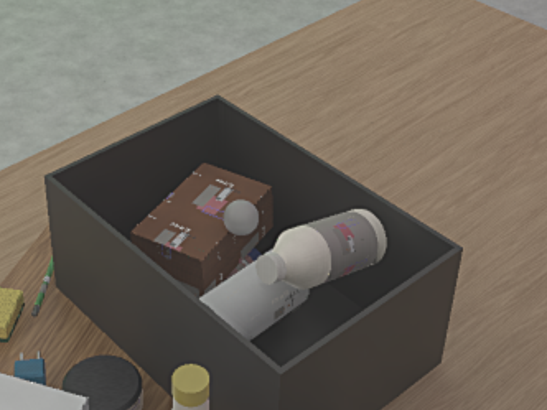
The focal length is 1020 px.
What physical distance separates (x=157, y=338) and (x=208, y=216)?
6.54 inches

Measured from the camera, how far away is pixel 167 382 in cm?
110.8

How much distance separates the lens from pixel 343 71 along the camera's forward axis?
1.653m

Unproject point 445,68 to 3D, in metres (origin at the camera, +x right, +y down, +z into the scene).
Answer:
(0.280, -0.223, 1.673)

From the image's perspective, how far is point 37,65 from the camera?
2.833 m

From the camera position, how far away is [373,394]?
1085 mm

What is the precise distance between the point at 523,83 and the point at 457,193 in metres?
0.326

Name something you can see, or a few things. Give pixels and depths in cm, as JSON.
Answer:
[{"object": "plug", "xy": [32, 369], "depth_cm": 110.4}]

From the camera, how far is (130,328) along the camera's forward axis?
3.677ft

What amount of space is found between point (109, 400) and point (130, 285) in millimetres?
119

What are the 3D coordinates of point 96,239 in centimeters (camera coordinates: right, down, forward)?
(-19.1, 3.8, 109.4)

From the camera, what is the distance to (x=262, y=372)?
945 millimetres

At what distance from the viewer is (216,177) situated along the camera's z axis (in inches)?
48.63

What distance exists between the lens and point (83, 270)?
1154 mm
